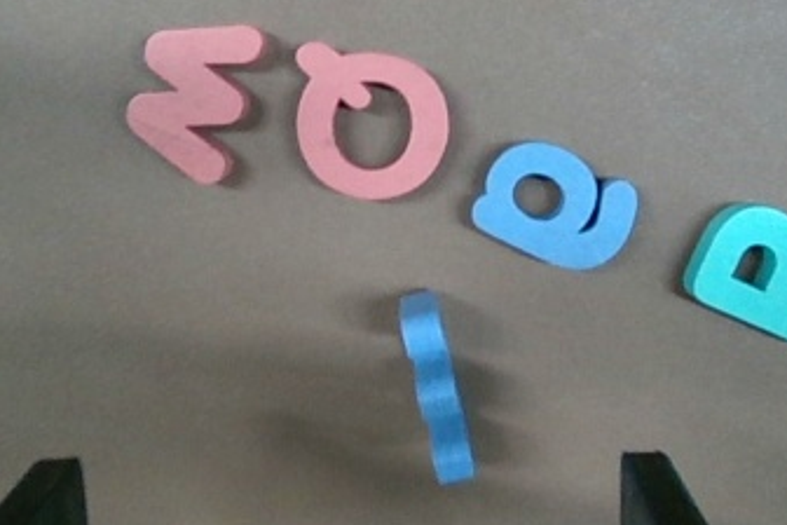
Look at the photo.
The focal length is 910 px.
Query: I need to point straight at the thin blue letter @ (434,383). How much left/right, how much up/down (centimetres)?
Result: 1.5 cm right and 0.7 cm up
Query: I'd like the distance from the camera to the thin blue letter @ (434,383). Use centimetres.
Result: 18.4 cm
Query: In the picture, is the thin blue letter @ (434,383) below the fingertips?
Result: no
